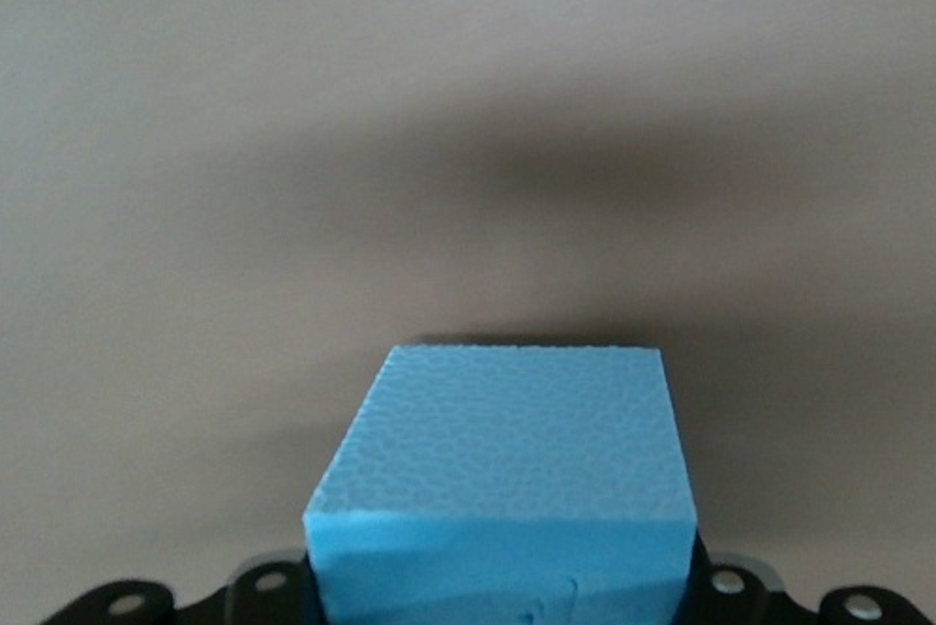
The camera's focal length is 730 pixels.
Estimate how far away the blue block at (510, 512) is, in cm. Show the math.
True span ~ 5.9 cm
Edge pixels: (306, 512), (694, 512)
Apparent span = 694 - 306 = 388 px
Depth = focal length * true span / apparent span = 730 * 5.9 / 388 = 11.1 cm
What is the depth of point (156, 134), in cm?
16.1
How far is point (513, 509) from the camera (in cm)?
11.0
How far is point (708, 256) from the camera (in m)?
0.164
